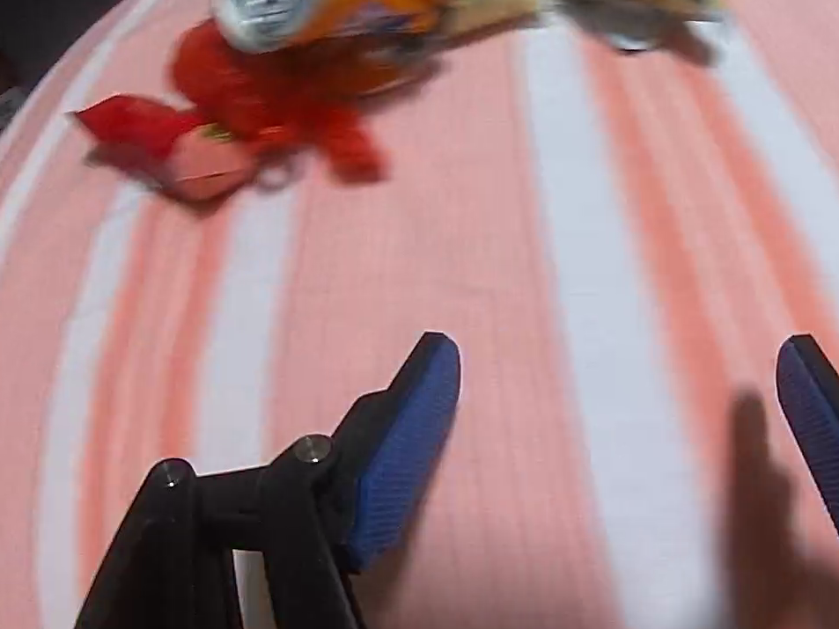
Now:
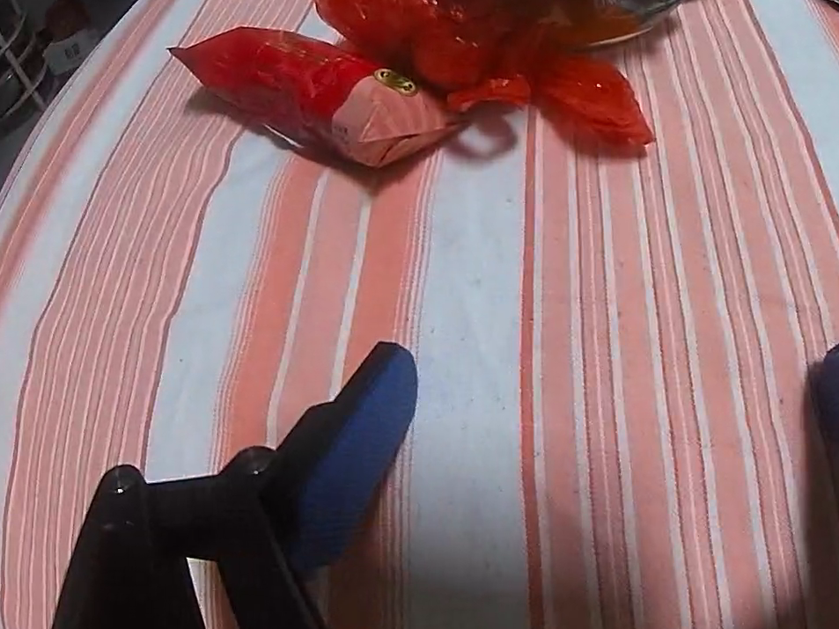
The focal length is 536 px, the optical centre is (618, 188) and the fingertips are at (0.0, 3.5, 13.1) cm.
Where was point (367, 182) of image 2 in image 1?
[196, 213]
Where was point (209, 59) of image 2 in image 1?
[97, 120]
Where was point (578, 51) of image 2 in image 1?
[349, 99]
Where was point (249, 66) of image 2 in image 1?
[120, 127]
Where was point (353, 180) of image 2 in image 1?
[187, 212]
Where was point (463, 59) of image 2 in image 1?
[254, 113]
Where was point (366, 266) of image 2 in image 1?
[189, 278]
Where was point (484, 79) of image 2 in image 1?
[262, 129]
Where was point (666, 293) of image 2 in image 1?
[380, 289]
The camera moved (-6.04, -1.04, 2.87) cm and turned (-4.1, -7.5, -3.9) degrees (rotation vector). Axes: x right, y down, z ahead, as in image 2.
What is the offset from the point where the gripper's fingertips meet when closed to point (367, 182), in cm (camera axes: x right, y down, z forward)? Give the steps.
In image 1: (196, 213)
Lens distortion: too large to triangulate
Depth by eye ≈ 13.7 cm
Right of the camera ≈ -6.9 cm
Down from the camera ≈ -0.2 cm
Offset = (right, down, depth) - fingertips = (-6.9, -0.2, 13.7) - (0.0, 3.5, 13.1) = (-6.9, -3.7, 0.6) cm
Between the fingers? no
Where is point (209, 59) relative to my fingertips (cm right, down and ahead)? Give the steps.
In image 1: (97, 120)
Lens distortion: too large to triangulate
Depth by eye ≈ 14.9 cm
Right of the camera ≈ -14.8 cm
Down from the camera ≈ -4.7 cm
Offset = (right, down, depth) - fingertips = (-14.8, -4.7, 14.9) - (0.0, 3.5, 13.1) = (-14.8, -8.2, 1.8) cm
Between the fingers? no
